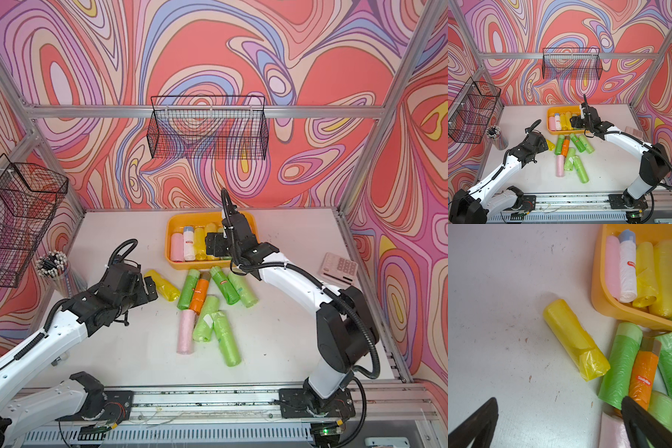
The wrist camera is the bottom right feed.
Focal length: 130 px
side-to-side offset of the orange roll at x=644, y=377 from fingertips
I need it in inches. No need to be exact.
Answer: 6 in to the right
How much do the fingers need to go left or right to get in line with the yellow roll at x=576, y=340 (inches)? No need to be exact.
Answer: 1 in to the right
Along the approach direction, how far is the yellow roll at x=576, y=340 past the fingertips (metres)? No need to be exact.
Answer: 0.11 m
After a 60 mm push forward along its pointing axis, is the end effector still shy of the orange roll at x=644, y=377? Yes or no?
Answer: Yes
